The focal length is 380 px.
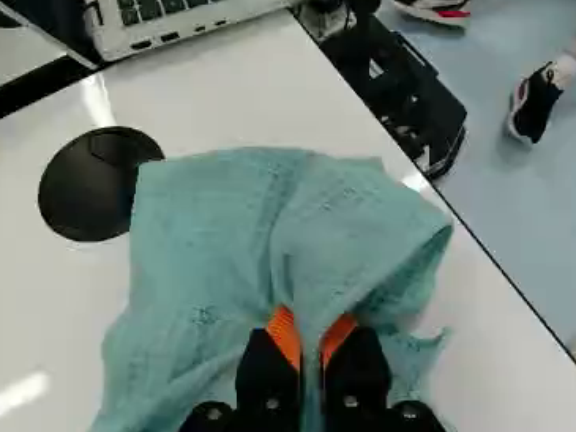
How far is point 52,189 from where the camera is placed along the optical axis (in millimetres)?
275

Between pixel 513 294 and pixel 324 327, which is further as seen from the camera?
pixel 513 294

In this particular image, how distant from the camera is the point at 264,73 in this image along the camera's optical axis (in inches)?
11.89

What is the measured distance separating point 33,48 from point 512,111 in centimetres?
121.2

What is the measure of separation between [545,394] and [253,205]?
0.19 m

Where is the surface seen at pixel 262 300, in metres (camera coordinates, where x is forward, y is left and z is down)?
(0.180, 0.012, 0.041)

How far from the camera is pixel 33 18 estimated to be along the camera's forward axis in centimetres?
27.1

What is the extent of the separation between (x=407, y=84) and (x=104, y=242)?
1.00m

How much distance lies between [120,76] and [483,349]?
32.4 cm

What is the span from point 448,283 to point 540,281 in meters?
0.97

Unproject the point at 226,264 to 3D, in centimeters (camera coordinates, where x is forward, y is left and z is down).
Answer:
(19.3, 3.1, 2.5)

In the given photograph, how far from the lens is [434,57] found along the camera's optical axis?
1.34 metres

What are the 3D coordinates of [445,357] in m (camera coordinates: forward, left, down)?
(0.202, -0.089, 0.080)

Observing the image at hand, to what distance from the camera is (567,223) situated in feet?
3.40

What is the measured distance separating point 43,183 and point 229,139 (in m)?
0.14

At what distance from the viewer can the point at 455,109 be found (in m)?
1.05

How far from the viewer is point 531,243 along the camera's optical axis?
3.352ft

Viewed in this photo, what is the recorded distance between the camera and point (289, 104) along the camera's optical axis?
0.29 m

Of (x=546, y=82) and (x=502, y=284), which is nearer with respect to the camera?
(x=502, y=284)

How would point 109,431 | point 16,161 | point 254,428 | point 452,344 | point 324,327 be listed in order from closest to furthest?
point 254,428
point 324,327
point 109,431
point 452,344
point 16,161

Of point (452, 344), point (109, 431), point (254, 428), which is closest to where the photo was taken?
point (254, 428)

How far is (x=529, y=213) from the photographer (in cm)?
106.0

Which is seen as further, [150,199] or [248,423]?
[150,199]
